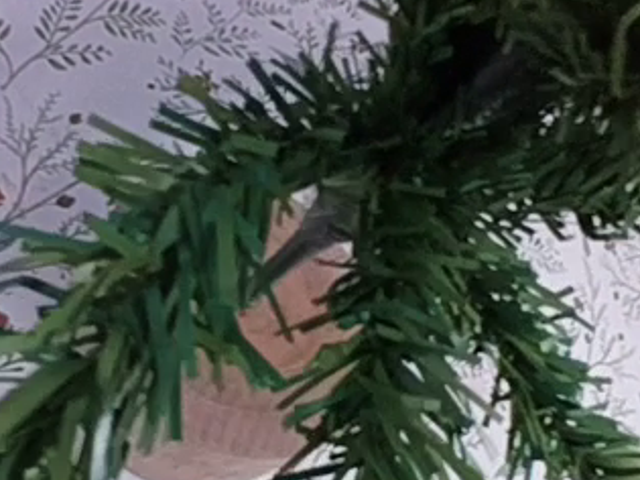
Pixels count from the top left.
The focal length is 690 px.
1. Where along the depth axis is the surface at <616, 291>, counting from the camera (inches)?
19.1
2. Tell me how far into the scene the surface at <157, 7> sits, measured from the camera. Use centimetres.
35.6
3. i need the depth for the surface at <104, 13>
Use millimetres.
331
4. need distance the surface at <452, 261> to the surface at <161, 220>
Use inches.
2.3
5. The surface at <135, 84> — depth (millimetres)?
318
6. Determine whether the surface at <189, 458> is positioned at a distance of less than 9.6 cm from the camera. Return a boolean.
False
